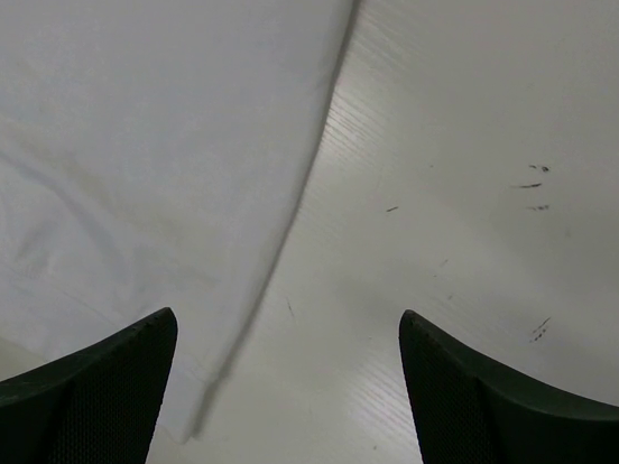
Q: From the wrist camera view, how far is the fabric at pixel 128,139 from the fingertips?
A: 23.1 cm
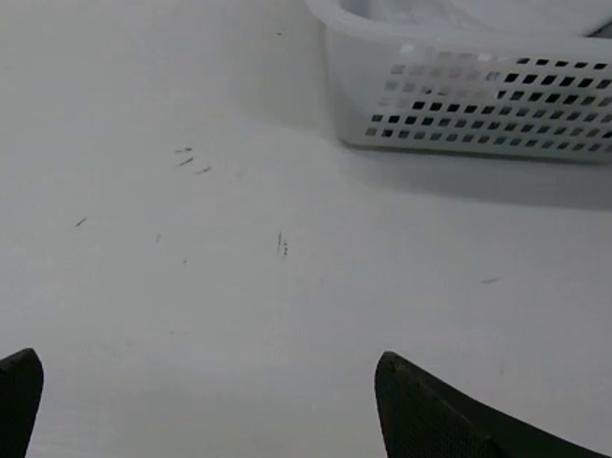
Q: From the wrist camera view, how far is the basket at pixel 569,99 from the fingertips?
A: 29.5 cm
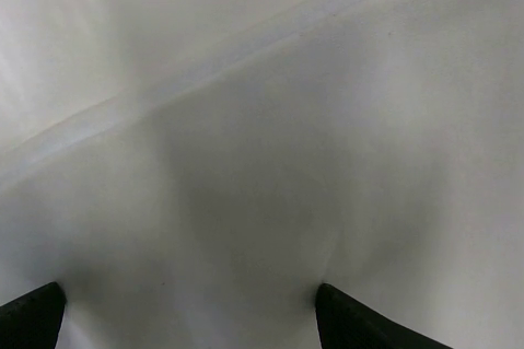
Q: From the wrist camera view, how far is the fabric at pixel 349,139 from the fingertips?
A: 7.2 cm
